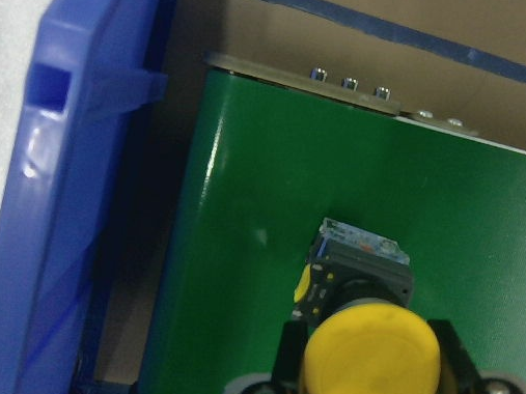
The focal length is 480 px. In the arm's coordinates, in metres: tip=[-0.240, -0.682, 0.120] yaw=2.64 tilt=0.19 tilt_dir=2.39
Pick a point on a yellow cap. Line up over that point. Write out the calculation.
Yellow cap: at (372, 364)
Where the gripper would land: (365, 351)
Offset right in the picture ≈ -0.006 m
Offset up in the picture ≈ 0.013 m, ignoring height (the point only appears below the landing spot because of the viewpoint)
Picture right, in the arm's axes = (cos(yaw), sin(yaw)) = (cos(2.64), sin(2.64)) = (-0.877, 0.481)
Picture up, in the arm's axes = (-sin(yaw), cos(yaw)) = (-0.481, -0.877)
Move = offset right * picture right + offset up * picture up = -0.006 * (-0.877, 0.481) + 0.013 * (-0.481, -0.877) = (-0.001, -0.014) m
Goal = tip + move = (-0.240, -0.682) + (-0.001, -0.014) = (-0.241, -0.696) m
Distance to move = sqrt((-0.001)^2 + (-0.014)^2) = 0.014 m
Already lined up (within 0.02 m)? 0.014 < 0.02, so yes
